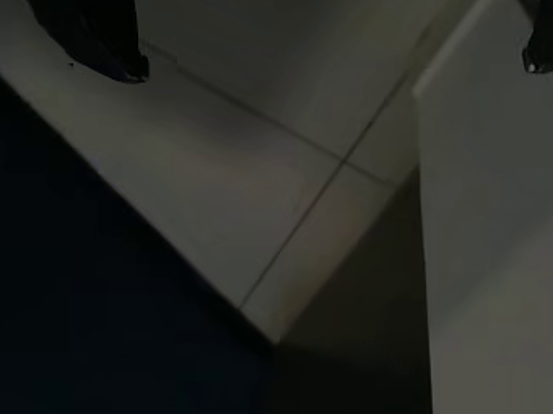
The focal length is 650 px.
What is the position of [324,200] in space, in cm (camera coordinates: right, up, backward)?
(6.1, 1.0, -83.0)

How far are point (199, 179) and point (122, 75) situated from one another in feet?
2.429

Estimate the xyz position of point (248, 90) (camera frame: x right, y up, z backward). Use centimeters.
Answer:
(-3.4, 14.3, -79.7)

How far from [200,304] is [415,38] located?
0.464 metres

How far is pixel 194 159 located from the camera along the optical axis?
0.825m

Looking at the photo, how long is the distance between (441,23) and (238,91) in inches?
9.92

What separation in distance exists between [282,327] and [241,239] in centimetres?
15.2

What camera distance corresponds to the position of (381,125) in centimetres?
79.6

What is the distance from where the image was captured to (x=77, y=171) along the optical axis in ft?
2.856

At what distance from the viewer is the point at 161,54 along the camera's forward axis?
0.791m

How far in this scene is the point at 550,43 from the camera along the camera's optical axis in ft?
0.351

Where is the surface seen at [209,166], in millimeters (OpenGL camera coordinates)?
(-83, 52, -825)

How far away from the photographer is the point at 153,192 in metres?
0.865

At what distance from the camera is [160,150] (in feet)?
2.715

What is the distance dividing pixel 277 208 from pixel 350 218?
3.65 inches

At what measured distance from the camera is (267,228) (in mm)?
851

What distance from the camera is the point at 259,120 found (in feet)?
2.625

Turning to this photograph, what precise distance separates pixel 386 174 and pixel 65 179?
0.416 meters
